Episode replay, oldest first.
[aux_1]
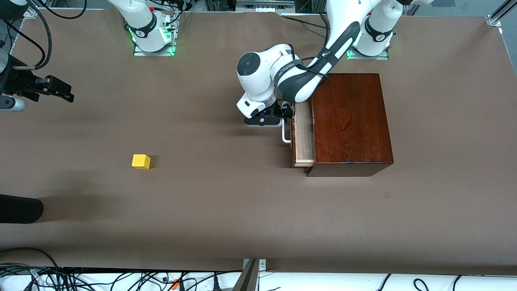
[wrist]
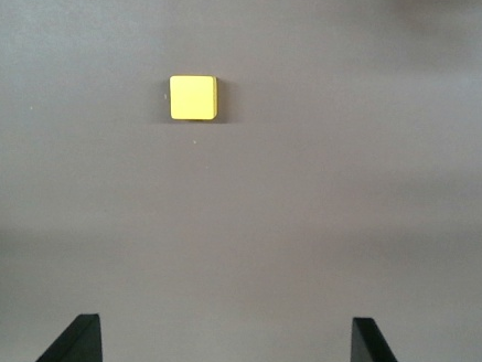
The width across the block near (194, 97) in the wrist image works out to 2.3 inches.
